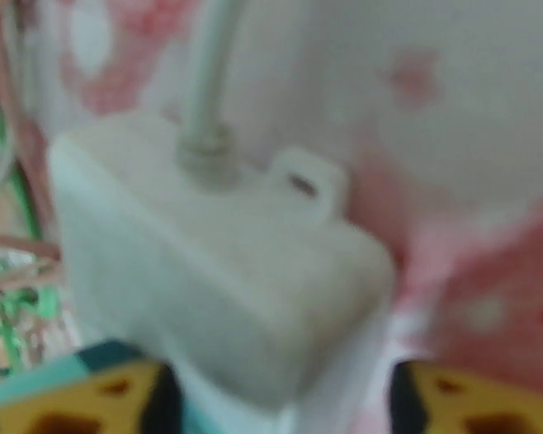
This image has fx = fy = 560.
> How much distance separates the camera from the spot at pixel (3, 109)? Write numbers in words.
Two hundred twenty-nine millimetres.
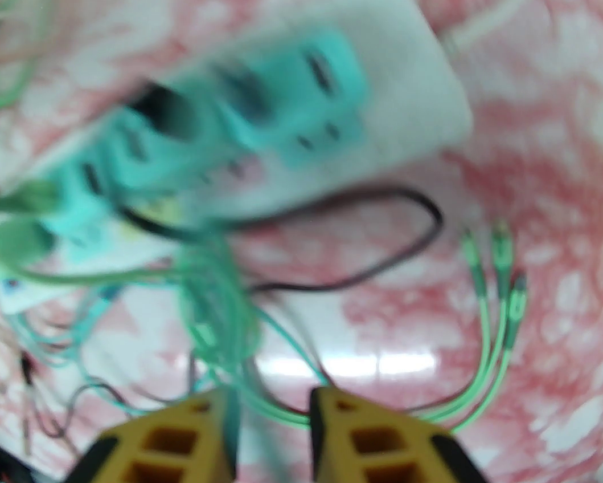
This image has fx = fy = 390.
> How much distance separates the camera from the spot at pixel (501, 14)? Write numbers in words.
One hundred forty-five millimetres.
